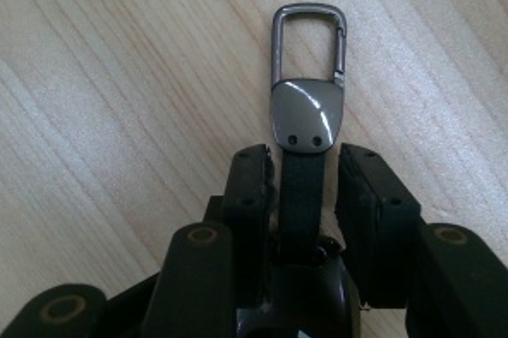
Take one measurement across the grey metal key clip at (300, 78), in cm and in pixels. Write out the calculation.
True span ≈ 2.1 cm
Edges: (272, 78), (344, 78)
Apparent span = 344 - 272 = 72 px
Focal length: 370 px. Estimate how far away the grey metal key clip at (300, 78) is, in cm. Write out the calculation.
Distance from the camera = focal length · true span / apparent span = 370 · 2.1 / 72 = 10.8 cm
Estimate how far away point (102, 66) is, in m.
0.115
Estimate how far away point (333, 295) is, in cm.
8.3
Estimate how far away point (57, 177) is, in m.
0.119
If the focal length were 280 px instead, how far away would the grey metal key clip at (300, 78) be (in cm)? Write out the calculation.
Distance from the camera = focal length · true span / apparent span = 280 · 2.1 / 72 = 8.2 cm
